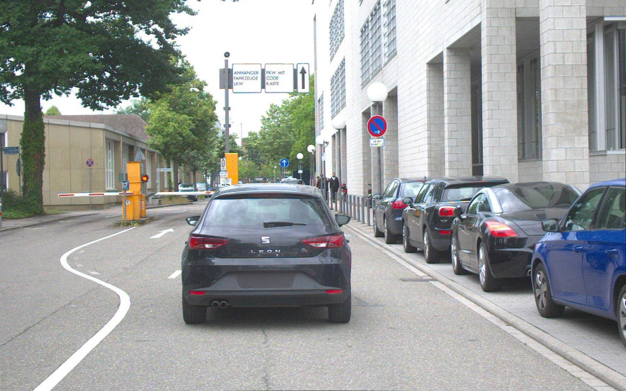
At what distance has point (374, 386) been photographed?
8.16m

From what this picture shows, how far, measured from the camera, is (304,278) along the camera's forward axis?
10.6 meters

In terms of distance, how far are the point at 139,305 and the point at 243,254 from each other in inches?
124

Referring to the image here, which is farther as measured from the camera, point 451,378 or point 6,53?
point 6,53

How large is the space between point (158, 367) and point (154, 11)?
127 feet

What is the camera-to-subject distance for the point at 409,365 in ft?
29.8

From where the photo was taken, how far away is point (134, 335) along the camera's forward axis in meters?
10.8

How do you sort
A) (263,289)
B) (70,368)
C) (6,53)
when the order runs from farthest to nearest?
(6,53), (263,289), (70,368)

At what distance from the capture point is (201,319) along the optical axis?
11013 mm

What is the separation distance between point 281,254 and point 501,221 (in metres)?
4.25

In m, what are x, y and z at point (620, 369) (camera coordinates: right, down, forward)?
(2.42, 1.39, 8.74)

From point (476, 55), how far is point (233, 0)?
883 inches

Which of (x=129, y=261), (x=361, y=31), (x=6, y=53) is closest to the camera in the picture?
(x=129, y=261)

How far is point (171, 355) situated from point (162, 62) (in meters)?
41.2

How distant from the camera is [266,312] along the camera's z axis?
35.2ft

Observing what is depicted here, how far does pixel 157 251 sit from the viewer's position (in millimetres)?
23225

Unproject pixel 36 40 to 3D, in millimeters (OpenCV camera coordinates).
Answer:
(-10941, -6004, 44576)

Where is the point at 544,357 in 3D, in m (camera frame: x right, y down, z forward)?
(1.99, 1.41, 9.49)

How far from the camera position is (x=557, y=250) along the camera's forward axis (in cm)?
1136

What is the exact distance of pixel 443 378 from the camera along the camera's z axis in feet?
28.0

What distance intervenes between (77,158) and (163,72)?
1705 centimetres

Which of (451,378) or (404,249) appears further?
(404,249)

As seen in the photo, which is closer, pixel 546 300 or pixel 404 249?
pixel 546 300
